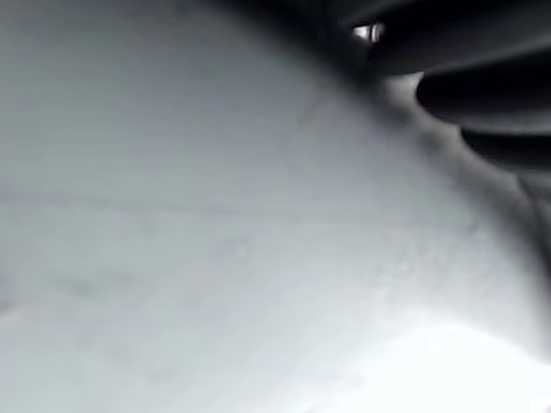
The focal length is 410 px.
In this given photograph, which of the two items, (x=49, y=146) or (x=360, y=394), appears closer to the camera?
(x=49, y=146)

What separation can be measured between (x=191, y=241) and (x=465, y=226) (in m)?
0.054

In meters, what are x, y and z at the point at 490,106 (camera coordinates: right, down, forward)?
(0.034, -0.016, 0.062)

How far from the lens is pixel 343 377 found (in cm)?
7.0

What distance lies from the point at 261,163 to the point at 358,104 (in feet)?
0.067

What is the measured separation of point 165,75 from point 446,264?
0.060 m

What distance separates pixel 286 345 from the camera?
6.5 cm

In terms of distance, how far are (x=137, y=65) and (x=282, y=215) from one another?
0.029 metres

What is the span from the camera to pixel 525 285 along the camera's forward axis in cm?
8.8

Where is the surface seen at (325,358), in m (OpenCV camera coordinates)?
(0.008, 0.024, 0.068)

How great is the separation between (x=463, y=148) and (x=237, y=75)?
4.9 centimetres

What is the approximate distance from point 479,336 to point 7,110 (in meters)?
0.089

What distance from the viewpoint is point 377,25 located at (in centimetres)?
6.3

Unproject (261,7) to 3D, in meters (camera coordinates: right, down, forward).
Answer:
(-0.002, -0.031, 0.062)

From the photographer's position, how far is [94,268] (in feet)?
0.177

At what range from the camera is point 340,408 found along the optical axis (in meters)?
0.071

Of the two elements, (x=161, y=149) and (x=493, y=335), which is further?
(x=493, y=335)

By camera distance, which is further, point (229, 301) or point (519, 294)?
point (519, 294)

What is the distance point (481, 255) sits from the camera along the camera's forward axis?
0.082 m

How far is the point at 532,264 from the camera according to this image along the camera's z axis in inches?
3.50

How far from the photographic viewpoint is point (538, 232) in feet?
0.295
